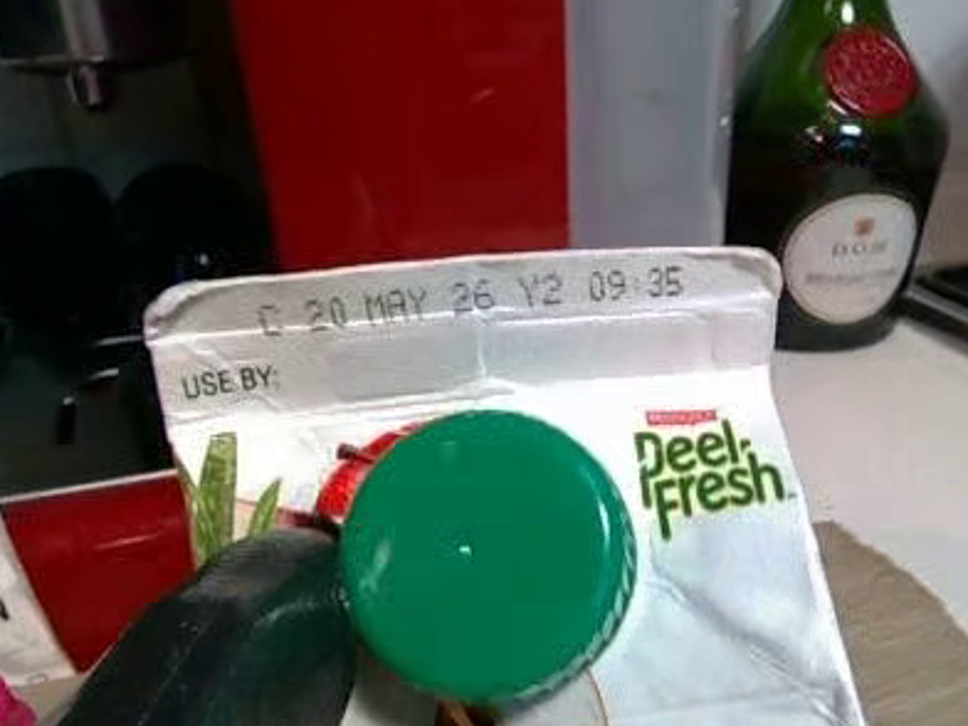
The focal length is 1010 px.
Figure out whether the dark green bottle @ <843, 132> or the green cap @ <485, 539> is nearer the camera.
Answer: green cap
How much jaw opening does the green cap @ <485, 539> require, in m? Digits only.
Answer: 0.026
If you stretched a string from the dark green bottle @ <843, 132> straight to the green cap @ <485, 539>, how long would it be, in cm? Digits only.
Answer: 33.9
